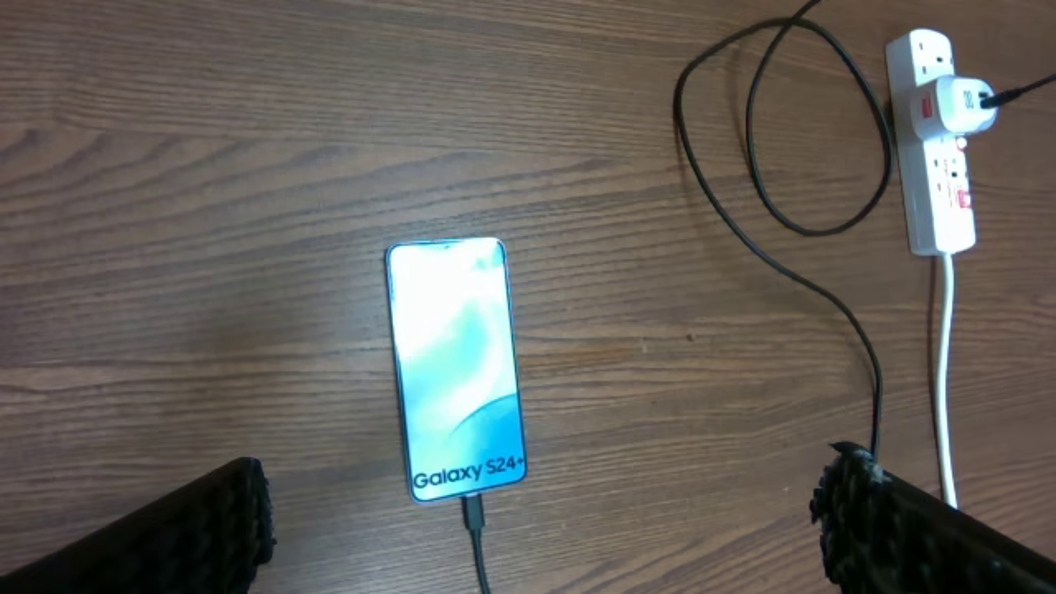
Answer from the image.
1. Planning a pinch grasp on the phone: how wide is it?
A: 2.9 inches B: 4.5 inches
A
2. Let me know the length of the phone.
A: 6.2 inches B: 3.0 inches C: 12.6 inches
A
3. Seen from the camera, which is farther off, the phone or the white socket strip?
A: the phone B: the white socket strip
B
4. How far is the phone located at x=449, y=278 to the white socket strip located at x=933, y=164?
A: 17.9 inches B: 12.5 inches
A
